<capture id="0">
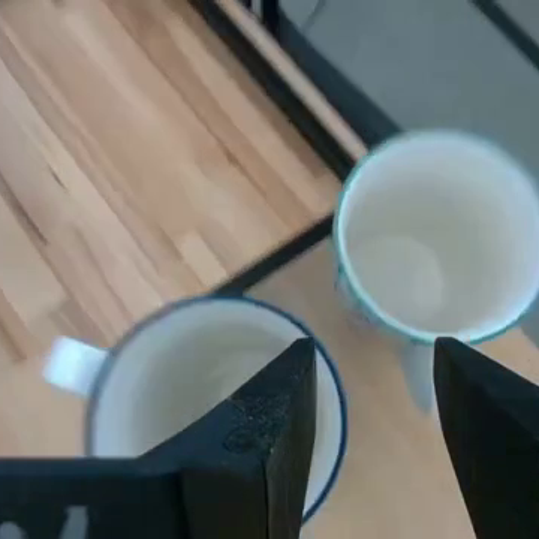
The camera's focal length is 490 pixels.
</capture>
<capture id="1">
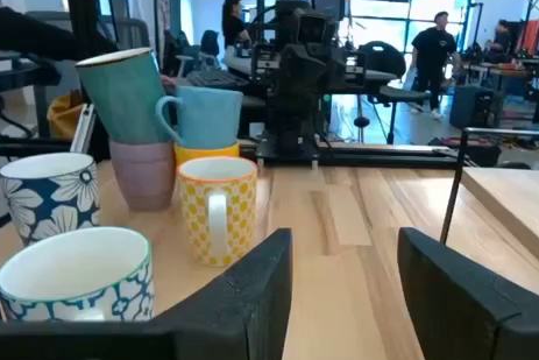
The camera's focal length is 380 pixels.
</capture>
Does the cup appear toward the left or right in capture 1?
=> left
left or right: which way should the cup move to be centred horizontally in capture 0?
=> left
